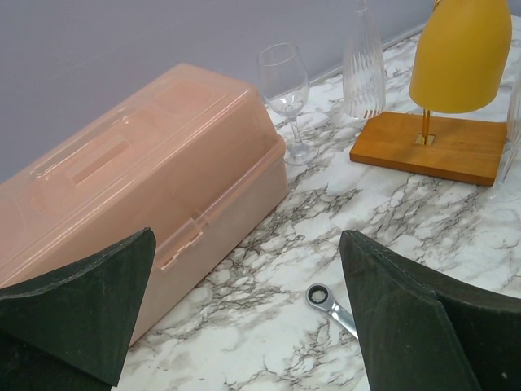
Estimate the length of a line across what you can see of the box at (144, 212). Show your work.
True size ≈ 26.9 cm
Endpoints: (86, 127), (194, 285)
Size in the image = √((194 - 86)² + (285 - 127)²) = 191 px
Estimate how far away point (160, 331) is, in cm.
45.4
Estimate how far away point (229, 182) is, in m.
0.423
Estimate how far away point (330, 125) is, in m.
0.636
